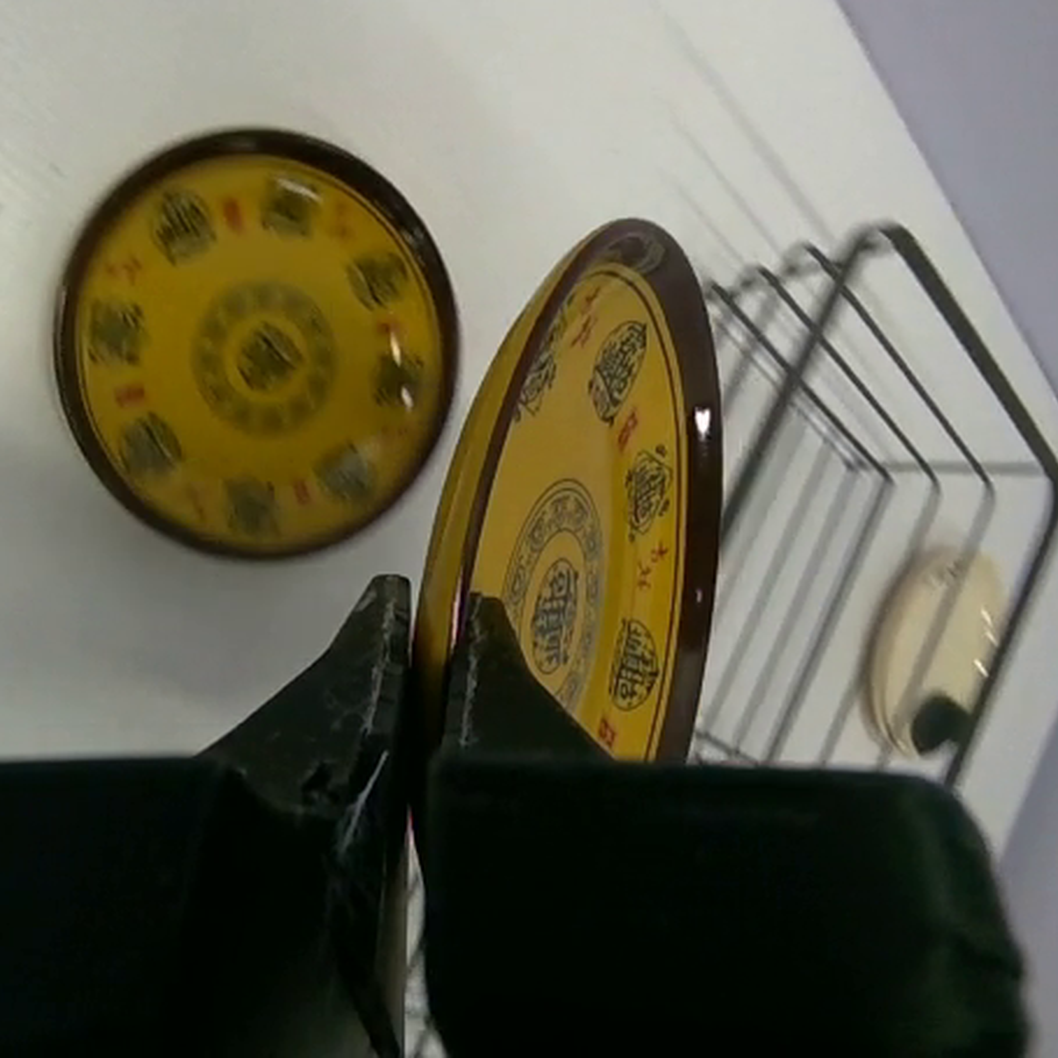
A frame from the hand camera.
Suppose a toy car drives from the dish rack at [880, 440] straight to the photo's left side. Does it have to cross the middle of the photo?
Yes
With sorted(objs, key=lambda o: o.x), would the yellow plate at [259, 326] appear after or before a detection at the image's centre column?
Before
